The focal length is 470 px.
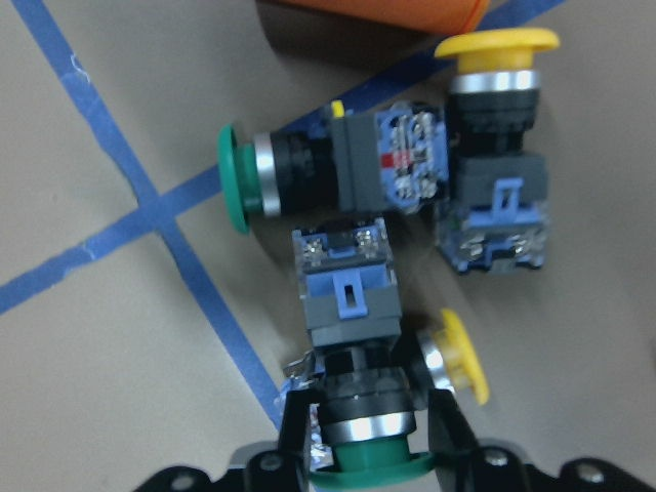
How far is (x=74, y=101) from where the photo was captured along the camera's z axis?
0.188m

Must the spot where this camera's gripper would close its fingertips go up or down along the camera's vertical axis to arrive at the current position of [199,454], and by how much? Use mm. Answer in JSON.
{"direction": "down", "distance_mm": 38}

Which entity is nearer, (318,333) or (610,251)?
(318,333)

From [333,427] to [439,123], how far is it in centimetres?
10.4

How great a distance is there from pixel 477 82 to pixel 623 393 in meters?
0.162

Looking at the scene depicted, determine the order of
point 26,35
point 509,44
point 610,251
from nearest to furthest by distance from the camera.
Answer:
point 509,44, point 26,35, point 610,251

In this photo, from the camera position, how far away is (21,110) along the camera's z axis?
0.187 m

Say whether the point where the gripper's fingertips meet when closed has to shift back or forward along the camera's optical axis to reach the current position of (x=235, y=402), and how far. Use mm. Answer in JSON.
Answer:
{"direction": "forward", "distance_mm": 54}

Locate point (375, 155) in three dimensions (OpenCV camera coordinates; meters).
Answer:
(0.015, -0.031, 0.163)

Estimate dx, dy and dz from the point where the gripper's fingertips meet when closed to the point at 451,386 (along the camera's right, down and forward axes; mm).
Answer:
(34, -4, 20)

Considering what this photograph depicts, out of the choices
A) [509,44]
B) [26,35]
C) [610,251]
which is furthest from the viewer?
[610,251]

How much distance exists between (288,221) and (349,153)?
0.048 m

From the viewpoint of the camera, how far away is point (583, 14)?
0.187m

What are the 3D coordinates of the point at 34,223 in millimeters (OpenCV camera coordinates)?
(-124, -9, 196)

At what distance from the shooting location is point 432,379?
17.9 centimetres

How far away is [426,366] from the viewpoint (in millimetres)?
180

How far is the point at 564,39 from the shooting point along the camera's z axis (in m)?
0.189

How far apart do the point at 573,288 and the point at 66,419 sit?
0.765 ft

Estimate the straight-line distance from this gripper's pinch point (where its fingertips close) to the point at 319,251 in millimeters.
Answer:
59

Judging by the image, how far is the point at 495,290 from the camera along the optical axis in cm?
20.8

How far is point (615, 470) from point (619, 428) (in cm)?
14.6

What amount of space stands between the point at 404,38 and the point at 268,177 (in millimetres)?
79

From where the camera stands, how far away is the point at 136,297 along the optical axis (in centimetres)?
20.3

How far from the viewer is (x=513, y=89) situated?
0.160 meters

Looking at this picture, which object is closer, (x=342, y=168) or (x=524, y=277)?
(x=342, y=168)

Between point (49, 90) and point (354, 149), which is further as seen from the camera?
point (49, 90)

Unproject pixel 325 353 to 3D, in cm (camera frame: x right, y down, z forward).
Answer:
(-0.2, 3.7, 16.2)
